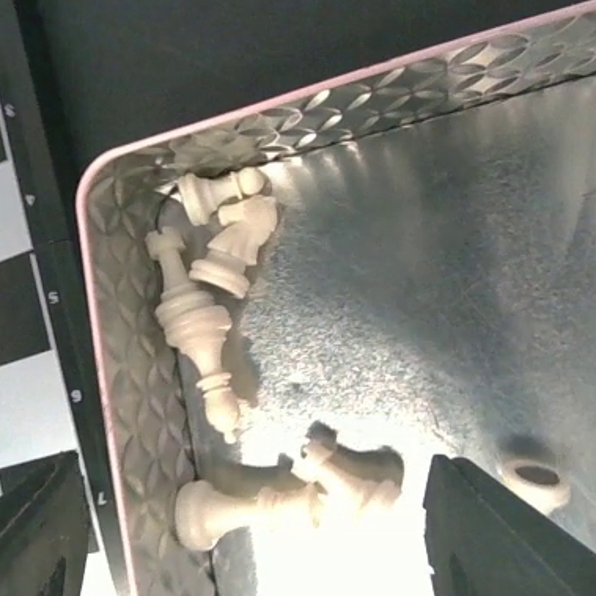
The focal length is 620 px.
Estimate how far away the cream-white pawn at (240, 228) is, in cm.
18.5
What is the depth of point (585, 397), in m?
0.16
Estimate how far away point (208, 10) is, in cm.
19.9
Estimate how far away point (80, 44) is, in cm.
21.3
